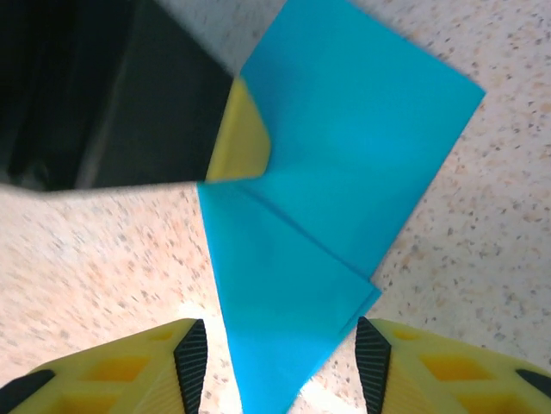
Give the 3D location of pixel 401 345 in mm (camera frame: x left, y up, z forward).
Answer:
(-27, -29, 72)

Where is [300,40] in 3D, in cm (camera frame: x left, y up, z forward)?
(-1.3, 9.1, 18.0)

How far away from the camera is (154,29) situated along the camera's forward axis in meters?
0.090

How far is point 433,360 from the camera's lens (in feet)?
0.224

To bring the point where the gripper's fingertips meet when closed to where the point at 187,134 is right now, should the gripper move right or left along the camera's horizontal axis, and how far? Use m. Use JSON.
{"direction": "left", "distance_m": 0.028}

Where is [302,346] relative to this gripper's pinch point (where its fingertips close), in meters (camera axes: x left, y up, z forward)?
(-0.011, -0.028, 0.063)

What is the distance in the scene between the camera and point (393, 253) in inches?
5.93

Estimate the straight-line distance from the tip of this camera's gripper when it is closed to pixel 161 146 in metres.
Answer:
0.063

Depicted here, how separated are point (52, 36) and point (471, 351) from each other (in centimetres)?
12.1

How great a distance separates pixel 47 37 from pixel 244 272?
12.2 centimetres

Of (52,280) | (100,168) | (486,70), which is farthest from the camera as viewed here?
(52,280)

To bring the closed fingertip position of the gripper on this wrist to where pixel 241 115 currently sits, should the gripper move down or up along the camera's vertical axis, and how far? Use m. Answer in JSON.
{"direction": "up", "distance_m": 0.066}

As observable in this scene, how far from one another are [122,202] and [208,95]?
5.33 inches

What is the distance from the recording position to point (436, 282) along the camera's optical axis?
143 mm

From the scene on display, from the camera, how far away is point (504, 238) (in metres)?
0.136

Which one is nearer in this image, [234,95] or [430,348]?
[430,348]

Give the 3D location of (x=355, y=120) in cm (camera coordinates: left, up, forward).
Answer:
(-3.8, 4.4, 16.4)

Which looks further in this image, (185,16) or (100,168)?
(185,16)

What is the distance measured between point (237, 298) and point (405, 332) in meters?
0.106

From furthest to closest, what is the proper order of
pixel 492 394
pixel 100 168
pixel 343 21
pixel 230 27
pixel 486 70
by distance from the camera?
pixel 230 27 > pixel 343 21 > pixel 486 70 > pixel 100 168 > pixel 492 394

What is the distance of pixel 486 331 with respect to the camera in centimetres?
13.4

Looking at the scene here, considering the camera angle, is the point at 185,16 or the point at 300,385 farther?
the point at 185,16

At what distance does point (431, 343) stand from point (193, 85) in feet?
0.298

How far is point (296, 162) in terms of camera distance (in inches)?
6.71

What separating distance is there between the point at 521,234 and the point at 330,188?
8.1 cm

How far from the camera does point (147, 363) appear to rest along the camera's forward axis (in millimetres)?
66

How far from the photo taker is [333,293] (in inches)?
6.10
